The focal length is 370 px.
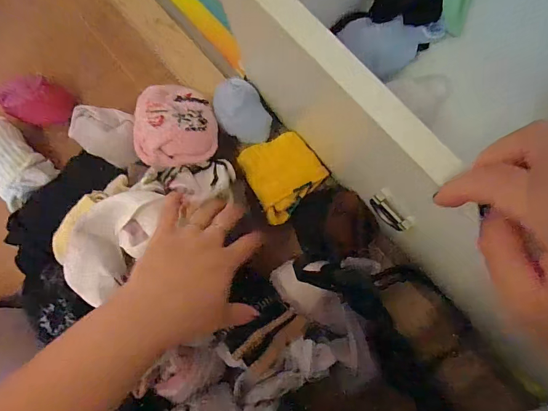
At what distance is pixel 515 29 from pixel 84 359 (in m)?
0.562

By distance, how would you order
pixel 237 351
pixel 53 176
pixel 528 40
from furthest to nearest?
pixel 528 40 → pixel 53 176 → pixel 237 351

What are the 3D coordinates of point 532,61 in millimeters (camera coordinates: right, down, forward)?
(321, -179, 461)

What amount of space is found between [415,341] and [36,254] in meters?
0.388

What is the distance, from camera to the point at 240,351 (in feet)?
1.045

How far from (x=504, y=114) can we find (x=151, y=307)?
19.46 inches

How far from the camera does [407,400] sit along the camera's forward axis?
1.021 ft

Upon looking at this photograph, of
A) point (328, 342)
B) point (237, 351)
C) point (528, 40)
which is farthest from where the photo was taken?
point (528, 40)

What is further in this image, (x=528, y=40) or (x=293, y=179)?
(x=528, y=40)

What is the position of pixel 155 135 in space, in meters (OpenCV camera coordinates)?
(-0.109, -0.064, 0.341)

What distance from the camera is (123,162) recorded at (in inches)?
15.35

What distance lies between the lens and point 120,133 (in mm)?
374

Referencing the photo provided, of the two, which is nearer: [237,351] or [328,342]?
[237,351]

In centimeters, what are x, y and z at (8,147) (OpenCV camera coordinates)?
(-28.2, -6.1, 39.5)

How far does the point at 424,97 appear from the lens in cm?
35.4

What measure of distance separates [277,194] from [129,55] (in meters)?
0.255

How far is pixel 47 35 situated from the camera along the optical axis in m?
0.460

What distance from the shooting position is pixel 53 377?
0.211 metres

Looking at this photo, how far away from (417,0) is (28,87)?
1.329 ft

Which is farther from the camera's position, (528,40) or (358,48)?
(528,40)

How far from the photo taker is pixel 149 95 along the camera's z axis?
37.9cm

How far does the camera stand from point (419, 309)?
0.334m

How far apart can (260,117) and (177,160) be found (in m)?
0.096
